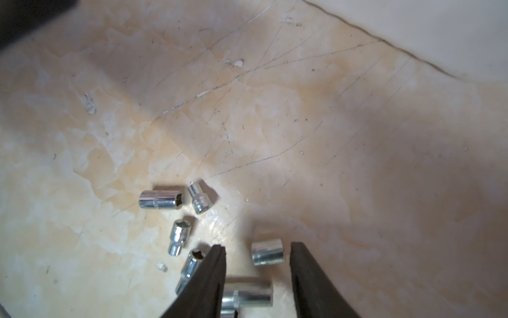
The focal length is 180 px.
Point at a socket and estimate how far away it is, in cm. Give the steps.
Location: (268, 252)
Edge pixels: (251, 255), (283, 250)
Apparent size = sqrt((283 - 251)^2 + (255 - 250)^2) = 32 px
Real size: about 2.0 cm
Distance = focal length * real size / apparent size = 180 * 2.0 / 32 = 11.2 cm
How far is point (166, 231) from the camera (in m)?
0.126
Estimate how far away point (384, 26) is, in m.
0.101
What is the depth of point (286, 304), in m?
0.114
